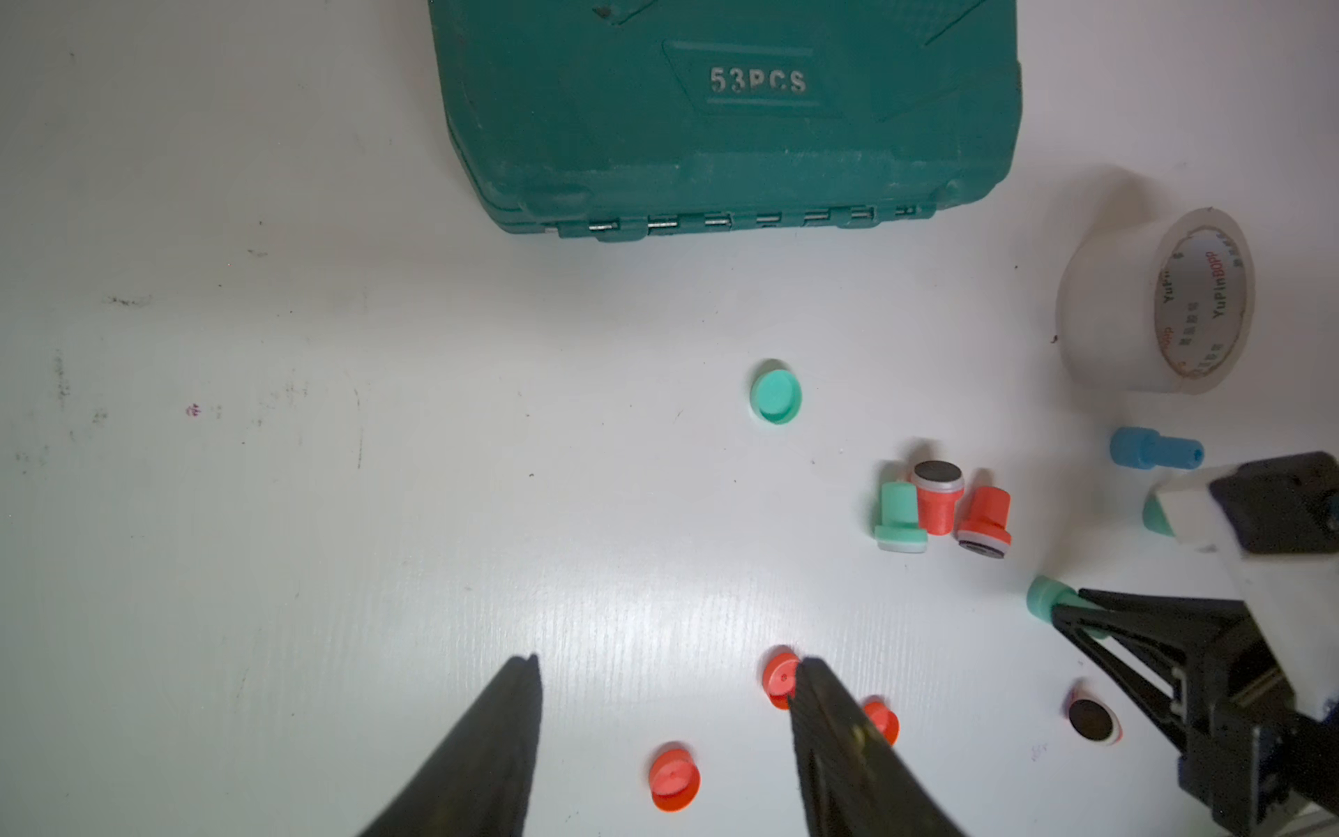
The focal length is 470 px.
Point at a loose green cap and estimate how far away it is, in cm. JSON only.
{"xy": [774, 395], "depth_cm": 24.3}
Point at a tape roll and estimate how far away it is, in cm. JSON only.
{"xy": [1153, 303], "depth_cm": 25.5}
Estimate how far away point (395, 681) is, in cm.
20.6
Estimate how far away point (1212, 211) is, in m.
0.262
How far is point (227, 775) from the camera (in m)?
0.191
